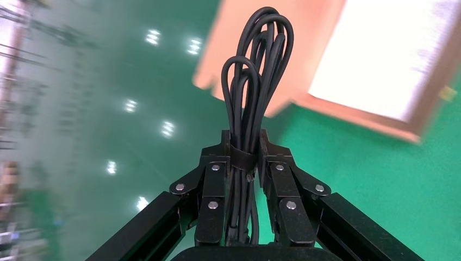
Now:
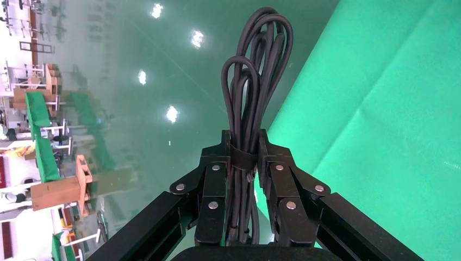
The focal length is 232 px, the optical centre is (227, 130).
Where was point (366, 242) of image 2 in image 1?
on the gripper
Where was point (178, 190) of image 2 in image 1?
on the gripper
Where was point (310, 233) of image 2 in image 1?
on the gripper
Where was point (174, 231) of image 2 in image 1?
on the gripper
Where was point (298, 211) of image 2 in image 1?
on the gripper
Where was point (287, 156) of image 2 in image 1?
on the gripper
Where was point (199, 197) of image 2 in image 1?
on the gripper
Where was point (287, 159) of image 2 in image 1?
on the gripper
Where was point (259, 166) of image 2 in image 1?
on the gripper
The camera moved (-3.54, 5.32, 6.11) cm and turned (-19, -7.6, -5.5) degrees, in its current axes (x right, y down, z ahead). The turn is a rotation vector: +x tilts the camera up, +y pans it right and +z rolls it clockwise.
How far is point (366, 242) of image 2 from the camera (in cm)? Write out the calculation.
In image 1: it moves with the camera, so can't triangulate
Depth ≈ 7.9 cm
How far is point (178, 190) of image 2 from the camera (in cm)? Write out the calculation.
In image 1: it moves with the camera, so can't triangulate
Depth ≈ 10.3 cm
